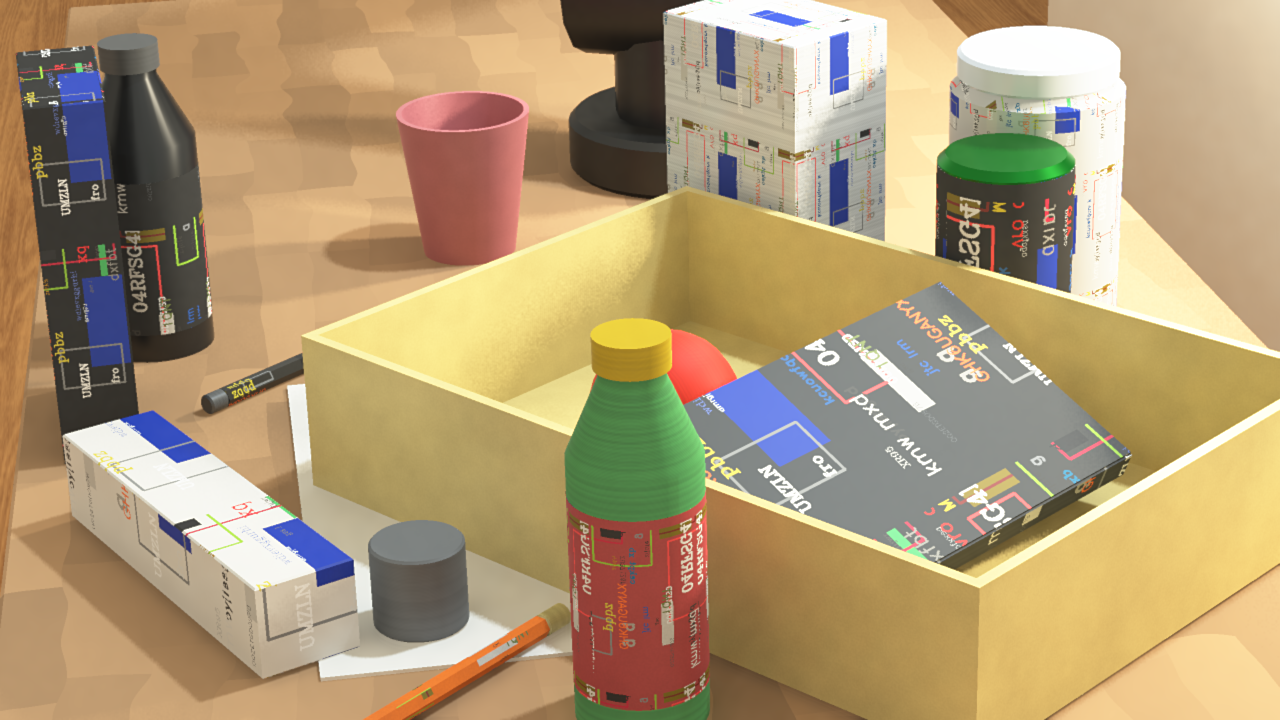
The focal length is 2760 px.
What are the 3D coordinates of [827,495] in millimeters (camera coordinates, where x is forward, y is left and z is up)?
(1162, -79, -57)

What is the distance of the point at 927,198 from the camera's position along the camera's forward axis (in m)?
1.622

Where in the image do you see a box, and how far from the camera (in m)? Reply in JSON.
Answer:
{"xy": [78, 236], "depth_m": 1.271}

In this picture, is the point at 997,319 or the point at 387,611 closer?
the point at 387,611

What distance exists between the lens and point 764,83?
1376 mm

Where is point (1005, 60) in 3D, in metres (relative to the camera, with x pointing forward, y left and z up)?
(1.359, -0.180, 0.147)

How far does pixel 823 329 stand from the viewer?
1.380m

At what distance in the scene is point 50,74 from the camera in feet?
4.230

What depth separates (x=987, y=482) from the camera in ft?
3.886

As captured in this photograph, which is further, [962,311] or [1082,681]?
[962,311]

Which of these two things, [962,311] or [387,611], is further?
[962,311]

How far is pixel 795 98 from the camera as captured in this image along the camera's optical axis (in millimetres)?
1363

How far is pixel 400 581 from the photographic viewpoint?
3.696 ft

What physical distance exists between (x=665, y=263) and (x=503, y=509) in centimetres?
26.7

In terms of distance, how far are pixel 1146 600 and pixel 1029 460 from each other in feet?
0.372

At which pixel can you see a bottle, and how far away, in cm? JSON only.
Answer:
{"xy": [637, 536], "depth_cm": 102.7}

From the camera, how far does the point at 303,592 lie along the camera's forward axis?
1110 millimetres

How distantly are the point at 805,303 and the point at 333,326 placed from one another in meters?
0.255

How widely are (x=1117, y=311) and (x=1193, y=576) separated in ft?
0.542
